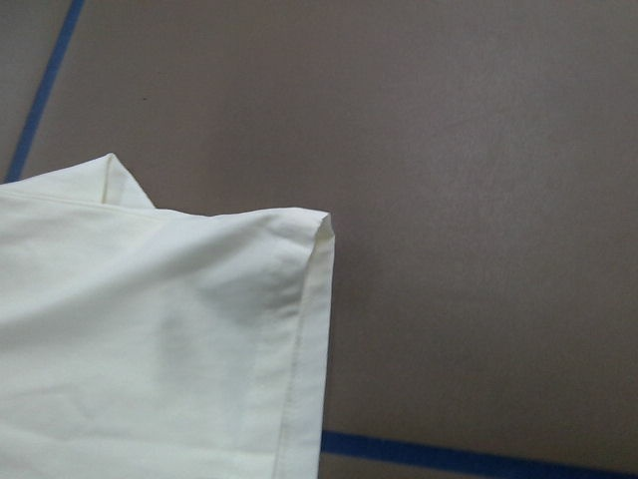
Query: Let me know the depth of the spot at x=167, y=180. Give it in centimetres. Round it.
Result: About 28 centimetres from the camera.
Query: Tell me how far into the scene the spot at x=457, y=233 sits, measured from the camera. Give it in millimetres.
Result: 245 millimetres, roughly.
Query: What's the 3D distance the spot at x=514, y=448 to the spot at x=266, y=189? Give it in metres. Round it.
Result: Best guess: 0.18 metres.
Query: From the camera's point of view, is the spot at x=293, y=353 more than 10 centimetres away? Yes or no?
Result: Yes.
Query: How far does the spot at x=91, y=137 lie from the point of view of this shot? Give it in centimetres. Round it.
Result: Looks like 29 centimetres.
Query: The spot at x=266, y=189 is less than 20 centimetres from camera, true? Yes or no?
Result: No.
